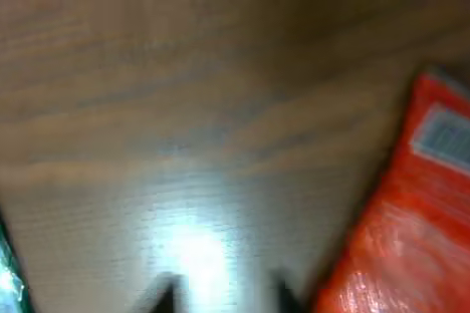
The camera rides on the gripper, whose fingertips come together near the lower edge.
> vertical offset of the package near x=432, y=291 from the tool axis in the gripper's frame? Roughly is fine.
down: 5cm
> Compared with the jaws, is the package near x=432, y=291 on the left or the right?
right
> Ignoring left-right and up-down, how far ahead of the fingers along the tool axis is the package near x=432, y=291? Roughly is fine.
around 6cm
